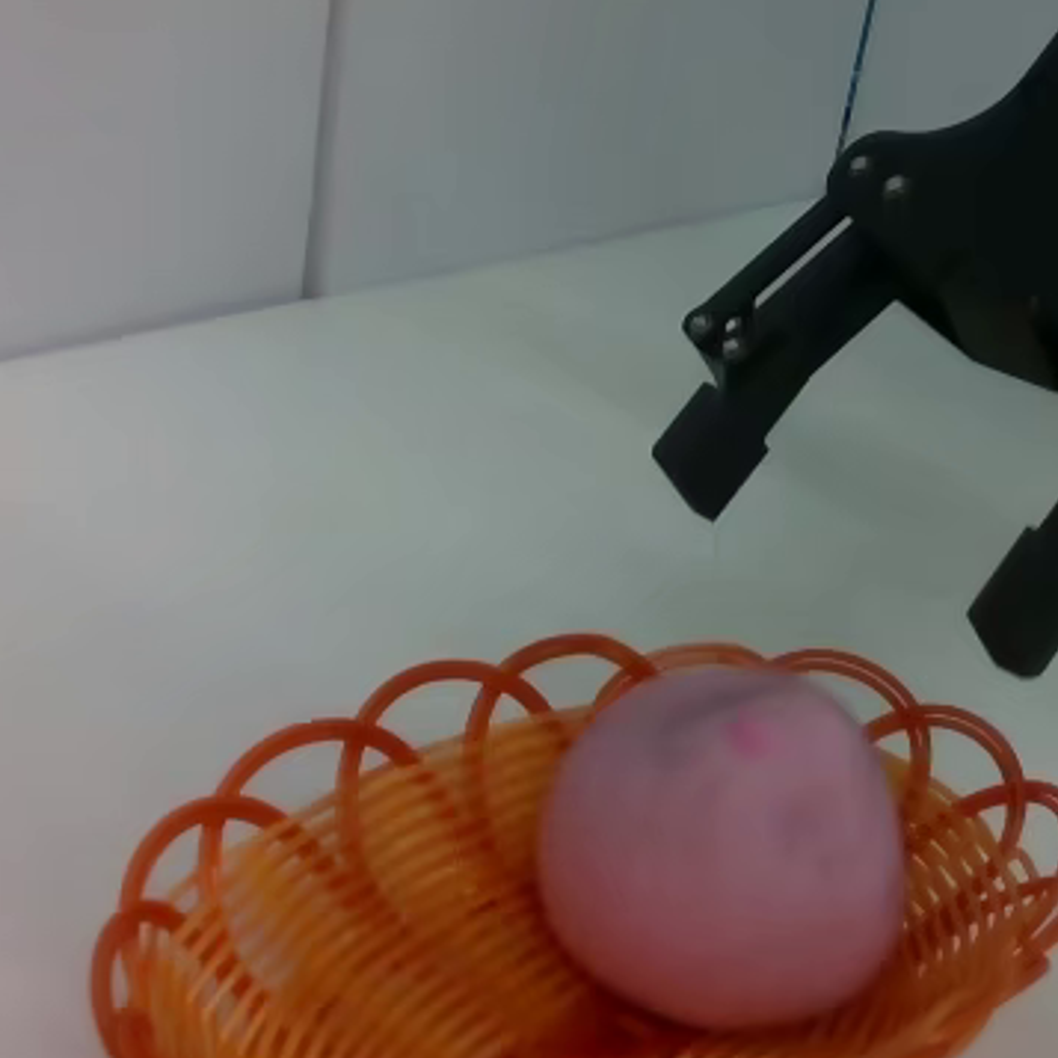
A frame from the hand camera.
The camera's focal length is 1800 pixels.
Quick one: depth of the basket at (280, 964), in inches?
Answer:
11.1 in.
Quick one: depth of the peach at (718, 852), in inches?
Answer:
11.3 in.
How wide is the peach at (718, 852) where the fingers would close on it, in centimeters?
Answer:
6.2 cm.
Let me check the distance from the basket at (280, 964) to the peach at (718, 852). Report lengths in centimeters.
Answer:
7.1 cm.
